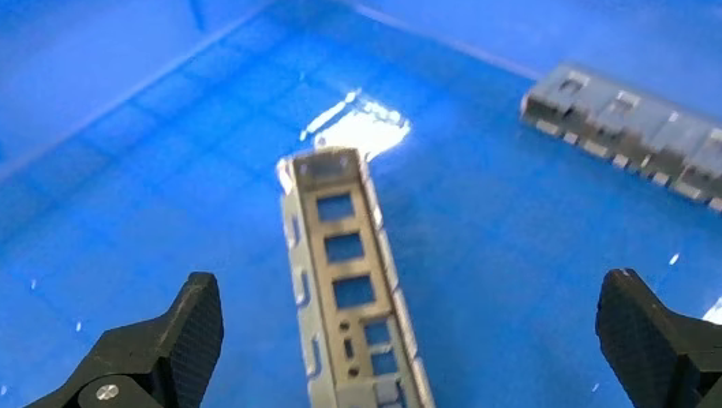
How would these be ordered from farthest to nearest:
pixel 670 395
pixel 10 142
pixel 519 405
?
pixel 10 142 → pixel 519 405 → pixel 670 395

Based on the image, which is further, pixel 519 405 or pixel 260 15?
pixel 260 15

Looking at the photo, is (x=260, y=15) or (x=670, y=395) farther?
(x=260, y=15)

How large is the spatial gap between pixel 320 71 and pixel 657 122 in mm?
159

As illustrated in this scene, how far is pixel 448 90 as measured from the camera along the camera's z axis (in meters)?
0.29

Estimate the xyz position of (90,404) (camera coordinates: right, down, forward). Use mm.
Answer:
(-47, 35, 101)

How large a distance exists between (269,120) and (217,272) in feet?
0.28

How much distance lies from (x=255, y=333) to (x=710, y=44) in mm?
210

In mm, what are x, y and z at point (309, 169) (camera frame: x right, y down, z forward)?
(-20, -13, 239)

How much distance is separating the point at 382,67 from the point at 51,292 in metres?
0.18

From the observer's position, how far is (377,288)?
214mm

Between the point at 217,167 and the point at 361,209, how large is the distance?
76mm

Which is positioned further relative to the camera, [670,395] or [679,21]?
[679,21]

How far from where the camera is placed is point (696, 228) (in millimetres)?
235

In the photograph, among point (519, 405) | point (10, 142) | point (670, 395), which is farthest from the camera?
point (10, 142)

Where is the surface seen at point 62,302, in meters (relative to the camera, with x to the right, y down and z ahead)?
(-0.116, 0.038, 0.230)

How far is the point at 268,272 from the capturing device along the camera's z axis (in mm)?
233

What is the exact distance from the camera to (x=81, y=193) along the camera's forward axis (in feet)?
0.87

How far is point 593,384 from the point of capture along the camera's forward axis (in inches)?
7.79

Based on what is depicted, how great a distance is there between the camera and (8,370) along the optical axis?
0.699 feet

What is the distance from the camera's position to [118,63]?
0.29m

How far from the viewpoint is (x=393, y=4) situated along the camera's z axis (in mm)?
326
